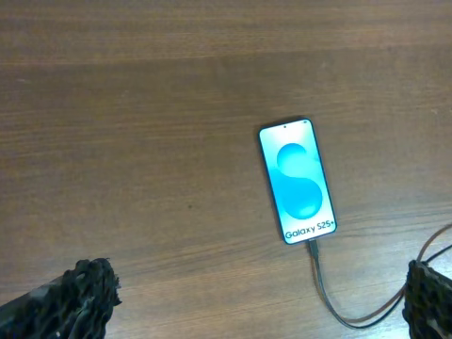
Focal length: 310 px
The TCP must translate sideways to align with the phone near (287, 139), by 2.8 cm right.
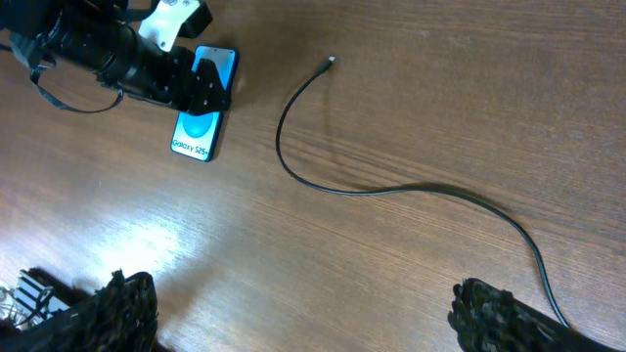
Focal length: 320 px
The TCP must translate sideways to align with the phone, by 16.0 cm left.
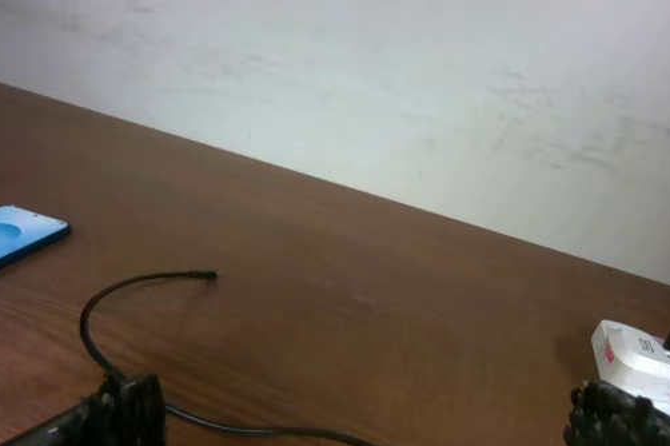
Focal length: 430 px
The TCP must translate sideways to align with the phone, by 32.7 cm left.
